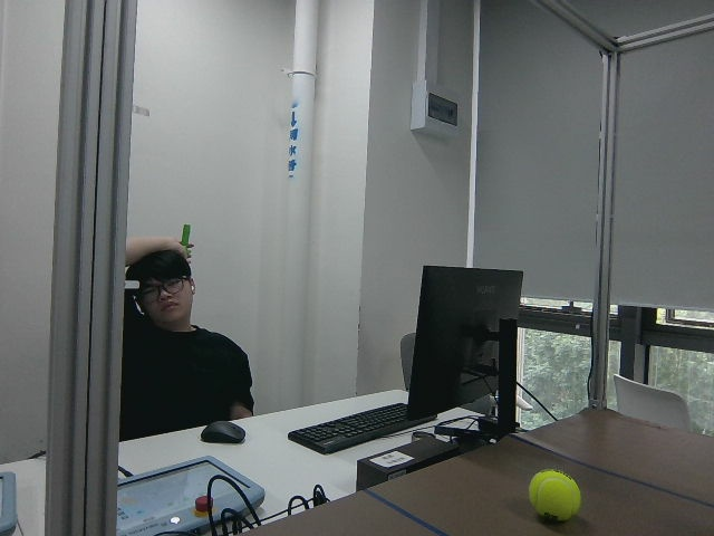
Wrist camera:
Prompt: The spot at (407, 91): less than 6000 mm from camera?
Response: Yes.

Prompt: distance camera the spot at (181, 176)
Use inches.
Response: 96.9 in.

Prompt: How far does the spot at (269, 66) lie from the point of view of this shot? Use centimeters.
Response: 274.7 cm.

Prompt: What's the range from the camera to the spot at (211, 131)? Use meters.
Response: 2.551 m.

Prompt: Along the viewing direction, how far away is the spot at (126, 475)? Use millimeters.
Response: 1016 mm.

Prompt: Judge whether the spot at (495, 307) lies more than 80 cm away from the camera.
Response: Yes.

